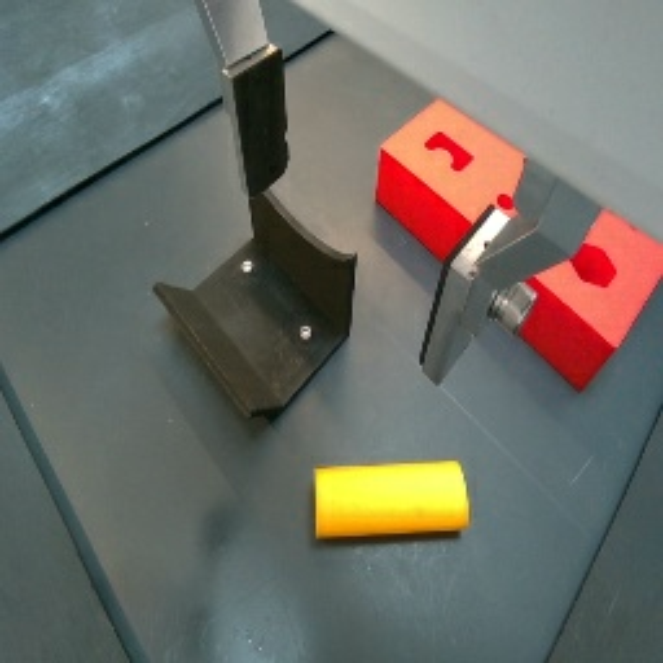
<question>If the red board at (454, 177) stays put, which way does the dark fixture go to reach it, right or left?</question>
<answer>right</answer>
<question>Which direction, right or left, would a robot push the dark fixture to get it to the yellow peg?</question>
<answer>right</answer>
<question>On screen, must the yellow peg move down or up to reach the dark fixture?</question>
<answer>up</answer>
